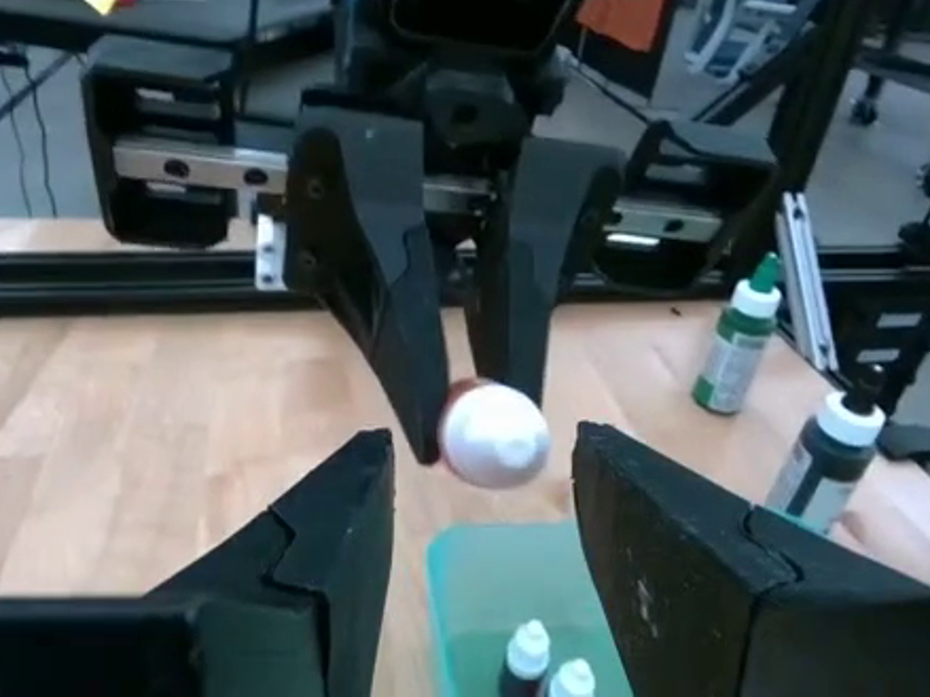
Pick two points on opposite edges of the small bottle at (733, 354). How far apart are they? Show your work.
Real size ≈ 11.8 cm
Edges: (710, 410), (776, 256)
Apparent size = sqrt((776 - 710)^2 + (410 - 256)^2) = 168 px
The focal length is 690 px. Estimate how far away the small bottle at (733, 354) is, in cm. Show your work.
Depth = focal length * real size / apparent size = 690 * 11.8 / 168 = 48.5 cm
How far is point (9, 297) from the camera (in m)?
0.529
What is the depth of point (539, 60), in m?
0.190
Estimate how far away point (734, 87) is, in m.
0.537
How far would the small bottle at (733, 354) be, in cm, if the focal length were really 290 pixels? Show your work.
Depth = focal length * real size / apparent size = 290 * 11.8 / 168 = 20.4 cm
